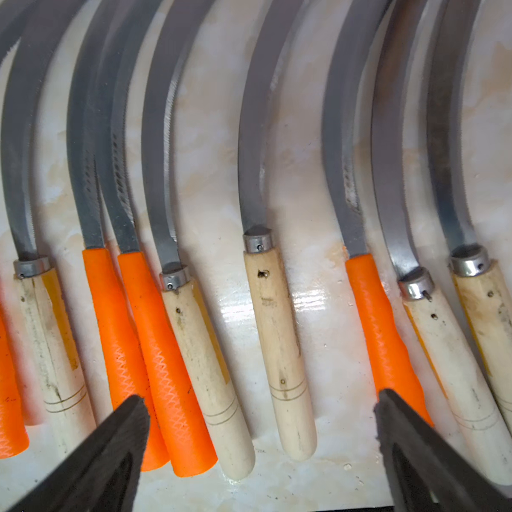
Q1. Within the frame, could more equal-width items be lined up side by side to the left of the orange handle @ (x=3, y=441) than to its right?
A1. No.

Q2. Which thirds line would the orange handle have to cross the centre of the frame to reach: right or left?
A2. Right.

